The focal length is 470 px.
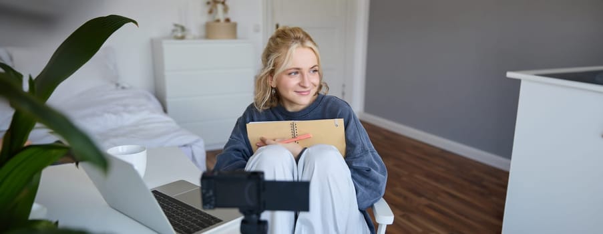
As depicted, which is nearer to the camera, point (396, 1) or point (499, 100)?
point (499, 100)

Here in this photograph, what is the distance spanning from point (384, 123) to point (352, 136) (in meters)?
2.97

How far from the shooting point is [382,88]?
423 cm

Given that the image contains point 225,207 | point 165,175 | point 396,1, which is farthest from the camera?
point 396,1

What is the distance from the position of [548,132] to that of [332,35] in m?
2.78

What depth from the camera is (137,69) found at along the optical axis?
357cm

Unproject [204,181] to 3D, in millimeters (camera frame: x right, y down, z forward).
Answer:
(-113, 75, 542)

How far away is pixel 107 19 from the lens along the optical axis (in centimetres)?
74

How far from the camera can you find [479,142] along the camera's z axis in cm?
332

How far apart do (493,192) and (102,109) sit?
2.31 meters

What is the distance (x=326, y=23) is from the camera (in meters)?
4.26

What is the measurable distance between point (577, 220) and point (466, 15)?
6.44 feet

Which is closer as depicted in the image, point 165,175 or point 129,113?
point 165,175

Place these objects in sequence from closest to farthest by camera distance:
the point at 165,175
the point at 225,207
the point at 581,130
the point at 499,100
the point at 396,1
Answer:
1. the point at 225,207
2. the point at 165,175
3. the point at 581,130
4. the point at 499,100
5. the point at 396,1

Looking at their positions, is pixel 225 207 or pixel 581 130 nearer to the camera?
pixel 225 207

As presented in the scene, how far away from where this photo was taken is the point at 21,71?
2695 mm

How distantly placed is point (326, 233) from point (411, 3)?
308 centimetres

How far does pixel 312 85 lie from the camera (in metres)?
1.39

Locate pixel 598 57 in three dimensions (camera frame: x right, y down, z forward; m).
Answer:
(1.65, -0.33, 2.59)

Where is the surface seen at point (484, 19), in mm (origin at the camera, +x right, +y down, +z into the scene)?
(1248, -667, 3172)

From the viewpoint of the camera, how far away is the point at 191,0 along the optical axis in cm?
360

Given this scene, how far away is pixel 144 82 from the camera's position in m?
3.62

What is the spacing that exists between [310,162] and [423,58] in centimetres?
286
